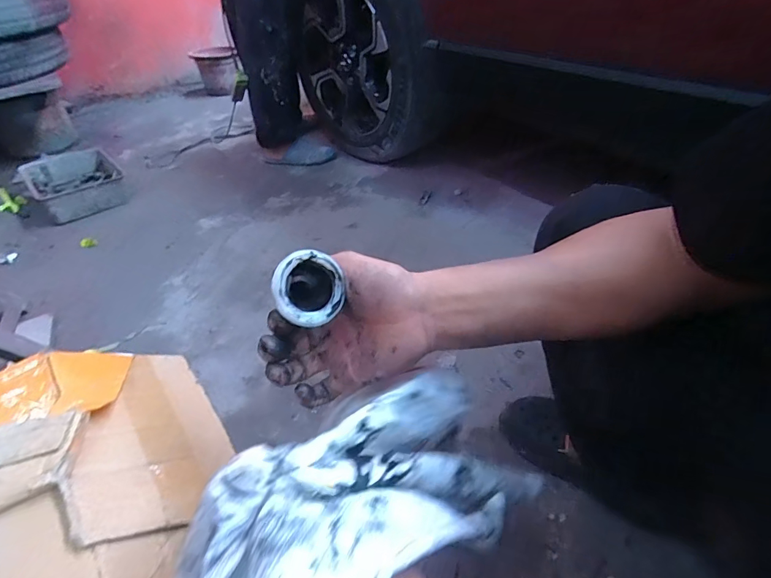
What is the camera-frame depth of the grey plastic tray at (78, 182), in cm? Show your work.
Opposite edges: (30, 199), (120, 168)
Actual span across the line of sight ≈ 34.7 cm
Span in pixels = √((120 − 30)² + (199 − 168)²) = 95 px
Focal length ≈ 420 px
Distance = focal length × actual span ÷ span in pixels = 420 × 34.7 ÷ 95 = 153.4 cm
